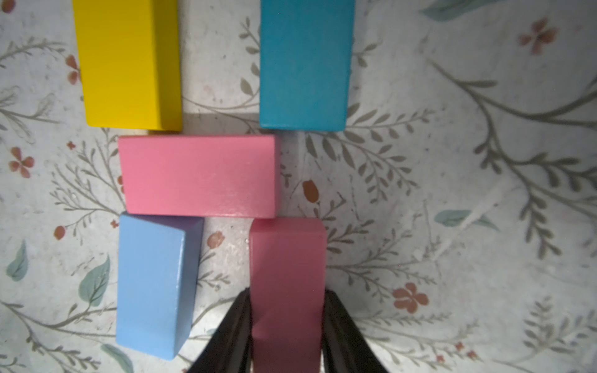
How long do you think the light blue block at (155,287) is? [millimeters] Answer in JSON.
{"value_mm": 61}
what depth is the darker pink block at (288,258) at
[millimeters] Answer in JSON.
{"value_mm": 81}
